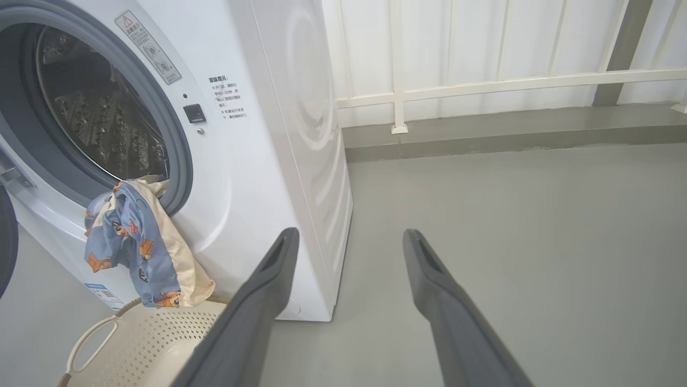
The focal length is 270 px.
Find the distance between the basket at pixel column 145, row 343 and the camera. Give it in centimeters. Format: JSON

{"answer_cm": 55.2}

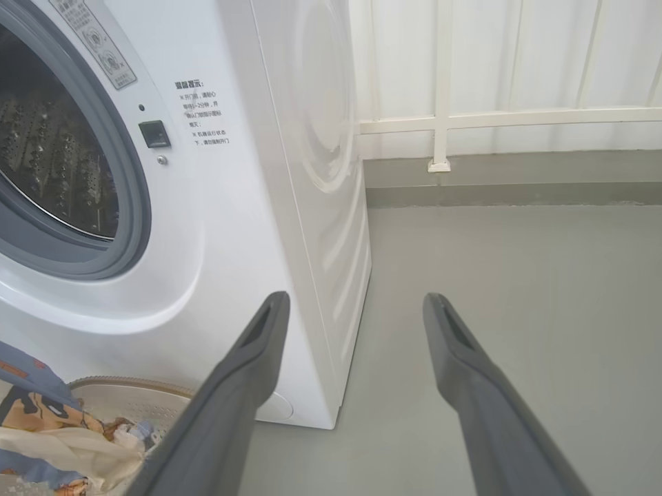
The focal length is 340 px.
Find the distance between the white horizontal rail at pixel column 595, row 114 and the camera. Give it in centimeters. Format: JSON

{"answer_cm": 94.9}

